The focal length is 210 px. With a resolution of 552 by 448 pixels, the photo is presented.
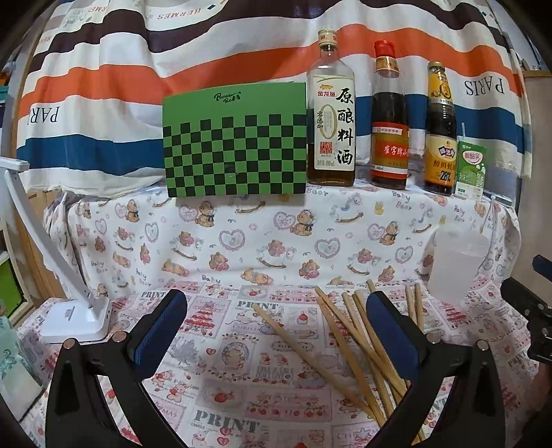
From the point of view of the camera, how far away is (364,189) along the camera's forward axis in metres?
0.272

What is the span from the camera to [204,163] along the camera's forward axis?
230mm

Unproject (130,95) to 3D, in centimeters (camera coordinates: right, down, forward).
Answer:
(-23.0, -21.5, 22.7)

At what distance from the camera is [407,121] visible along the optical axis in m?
0.250

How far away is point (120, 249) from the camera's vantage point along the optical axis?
1.001ft

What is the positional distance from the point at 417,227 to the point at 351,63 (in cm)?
28.1

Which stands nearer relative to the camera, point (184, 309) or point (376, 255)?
point (184, 309)

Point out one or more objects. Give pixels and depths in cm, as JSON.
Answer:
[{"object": "green checkered box", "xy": [236, 141], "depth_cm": 22.0}]

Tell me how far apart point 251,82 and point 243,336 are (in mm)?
390

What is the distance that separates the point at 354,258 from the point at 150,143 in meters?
0.366

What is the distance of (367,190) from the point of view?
10.53 inches

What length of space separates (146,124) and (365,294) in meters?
0.434

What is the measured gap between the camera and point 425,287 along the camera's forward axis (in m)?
0.279

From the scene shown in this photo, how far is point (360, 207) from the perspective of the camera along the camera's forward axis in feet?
0.879

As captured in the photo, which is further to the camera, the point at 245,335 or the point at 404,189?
the point at 404,189

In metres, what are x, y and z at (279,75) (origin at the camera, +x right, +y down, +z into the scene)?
(0.008, -0.278, 0.307)

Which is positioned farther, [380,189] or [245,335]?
[380,189]

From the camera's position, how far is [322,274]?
12.04 inches
